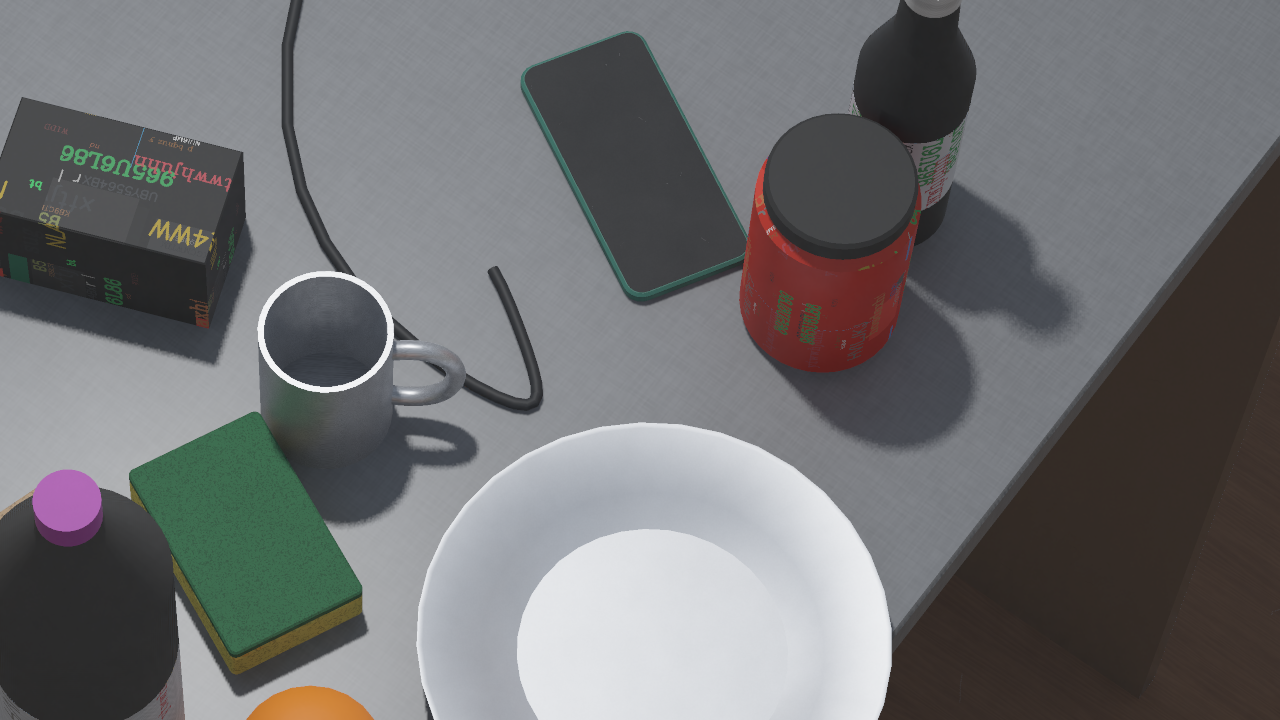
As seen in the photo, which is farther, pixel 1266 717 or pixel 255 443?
pixel 1266 717

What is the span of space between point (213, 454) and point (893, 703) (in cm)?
108.3

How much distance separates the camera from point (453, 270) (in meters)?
2.58

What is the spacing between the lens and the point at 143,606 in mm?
2225

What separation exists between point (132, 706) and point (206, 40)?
48.0 cm

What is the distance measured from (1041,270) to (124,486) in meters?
0.49

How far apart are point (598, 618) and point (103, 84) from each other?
0.40 meters

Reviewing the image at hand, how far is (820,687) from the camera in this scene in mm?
2478

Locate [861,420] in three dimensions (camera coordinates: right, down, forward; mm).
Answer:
(114, 31, 2557)

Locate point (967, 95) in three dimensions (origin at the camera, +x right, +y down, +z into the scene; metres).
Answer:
(0.164, -0.132, 2.485)

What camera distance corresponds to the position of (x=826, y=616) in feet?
8.18

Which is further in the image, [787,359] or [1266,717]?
[1266,717]

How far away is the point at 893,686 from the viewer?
11.466 ft

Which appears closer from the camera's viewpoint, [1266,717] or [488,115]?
[488,115]

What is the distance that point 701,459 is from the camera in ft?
8.27

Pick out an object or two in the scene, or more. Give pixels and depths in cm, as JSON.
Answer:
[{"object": "mug", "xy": [337, 369], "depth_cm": 255.0}, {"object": "sponge", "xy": [247, 542], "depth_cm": 247.8}]

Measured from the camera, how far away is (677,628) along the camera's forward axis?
249.5 centimetres

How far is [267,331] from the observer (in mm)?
2484
